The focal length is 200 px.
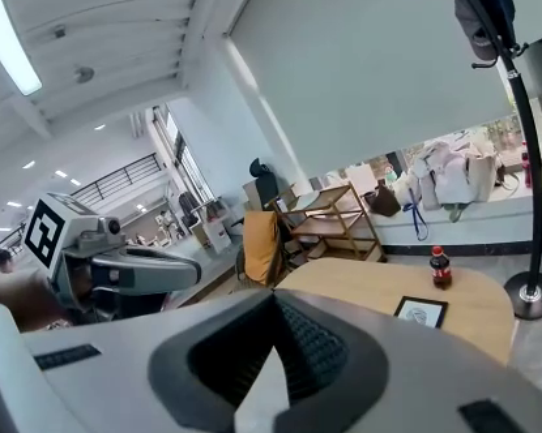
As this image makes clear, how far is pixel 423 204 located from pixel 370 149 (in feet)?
1.795

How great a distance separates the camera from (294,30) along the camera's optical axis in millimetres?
1137

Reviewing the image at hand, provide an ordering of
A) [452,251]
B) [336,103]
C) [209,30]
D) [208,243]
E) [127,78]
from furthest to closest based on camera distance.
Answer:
1. [208,243]
2. [127,78]
3. [209,30]
4. [336,103]
5. [452,251]

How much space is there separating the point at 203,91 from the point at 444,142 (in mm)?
2525

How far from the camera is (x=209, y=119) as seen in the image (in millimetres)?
2358

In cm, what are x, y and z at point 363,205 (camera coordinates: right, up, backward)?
(68.7, 7.4, -138.2)

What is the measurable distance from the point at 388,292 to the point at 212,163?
295.5 centimetres

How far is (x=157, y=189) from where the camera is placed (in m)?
4.195

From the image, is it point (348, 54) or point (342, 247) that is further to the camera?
point (342, 247)

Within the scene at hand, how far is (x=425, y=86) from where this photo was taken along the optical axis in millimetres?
798

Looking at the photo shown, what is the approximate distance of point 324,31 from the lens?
39.48 inches

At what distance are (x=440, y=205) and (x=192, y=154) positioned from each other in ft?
12.209

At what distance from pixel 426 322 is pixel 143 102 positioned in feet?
10.316

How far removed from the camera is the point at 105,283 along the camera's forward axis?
0.533 feet

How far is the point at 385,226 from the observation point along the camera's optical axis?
131.4cm

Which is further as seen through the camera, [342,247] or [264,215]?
[342,247]

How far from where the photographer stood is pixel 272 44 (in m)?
1.349

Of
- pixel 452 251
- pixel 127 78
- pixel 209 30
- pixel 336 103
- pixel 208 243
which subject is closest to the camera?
pixel 452 251

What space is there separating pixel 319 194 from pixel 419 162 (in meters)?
0.739

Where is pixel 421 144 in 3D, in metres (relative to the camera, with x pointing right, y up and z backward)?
(0.968, 0.449, -1.031)

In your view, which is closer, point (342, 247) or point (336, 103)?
point (336, 103)

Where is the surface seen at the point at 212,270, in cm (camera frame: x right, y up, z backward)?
(-75.8, -70.7, -250.4)

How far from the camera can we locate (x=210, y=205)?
3231 mm
